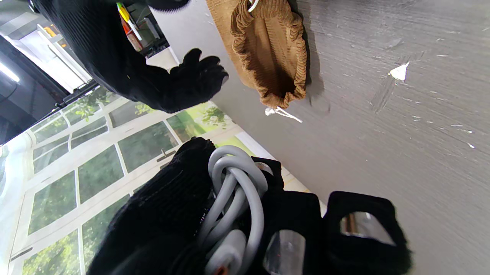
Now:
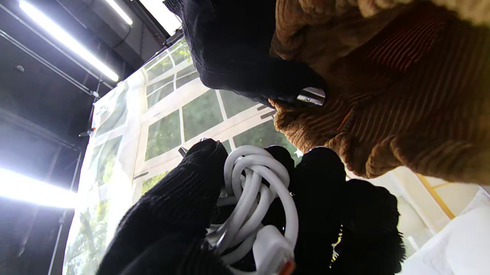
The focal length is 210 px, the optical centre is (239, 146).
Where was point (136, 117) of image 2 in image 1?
[18, 186]
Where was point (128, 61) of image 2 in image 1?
[12, 121]
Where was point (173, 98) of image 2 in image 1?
[68, 159]
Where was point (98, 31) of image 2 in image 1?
out of view
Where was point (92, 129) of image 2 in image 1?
out of view
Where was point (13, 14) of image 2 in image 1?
out of view
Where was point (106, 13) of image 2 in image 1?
out of view
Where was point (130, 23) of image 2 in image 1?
[16, 79]
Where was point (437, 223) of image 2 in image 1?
hidden
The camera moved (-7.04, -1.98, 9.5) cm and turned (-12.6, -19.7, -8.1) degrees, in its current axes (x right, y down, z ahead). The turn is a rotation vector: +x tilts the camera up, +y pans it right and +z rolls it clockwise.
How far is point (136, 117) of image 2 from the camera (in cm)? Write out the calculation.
Match in image 1: (18, 186)
Lens distortion: too large to triangulate
Depth ≈ 87.0 cm
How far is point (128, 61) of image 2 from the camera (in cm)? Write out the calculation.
Match in image 1: (12, 121)
Lens distortion: too large to triangulate
Depth ≈ 341.8 cm
